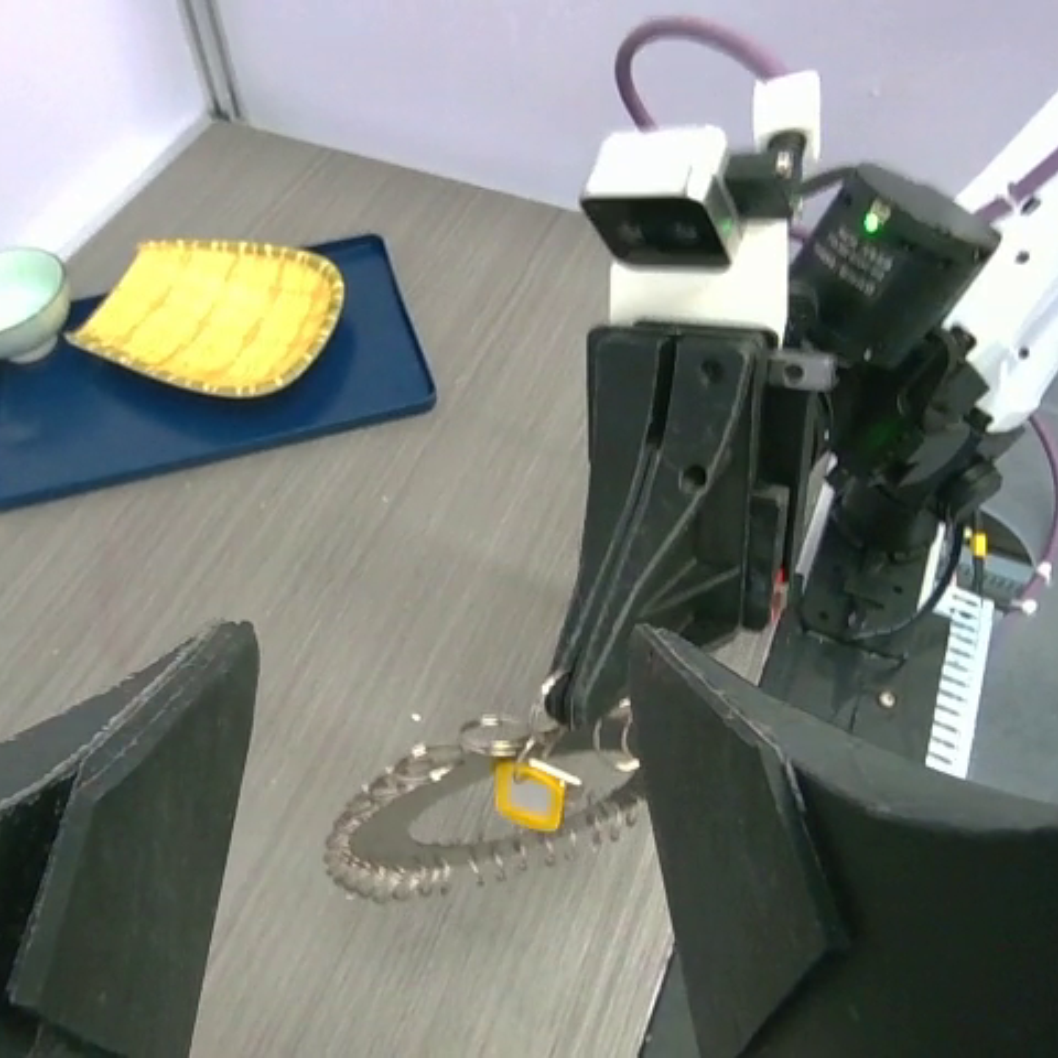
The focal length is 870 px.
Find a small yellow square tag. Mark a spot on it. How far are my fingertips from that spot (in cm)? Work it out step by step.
Where the fingertips would meet: pixel (440, 639), depth ≈ 14.9 cm
Small yellow square tag: pixel (525, 794), depth ≈ 26.5 cm
Ahead = object depth − fingertip depth = 26.5 − 14.9 = 11.6 cm
Right of the fingertips ≈ 2.3 cm
Down from the fingertips ≈ 6.2 cm
Total distance = √(ahead² + right² + down²) = √(11.6² + 2.3² + 6.2²) = 13.4 cm
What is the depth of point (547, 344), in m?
0.723
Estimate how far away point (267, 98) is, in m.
0.934
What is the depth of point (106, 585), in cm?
61.2
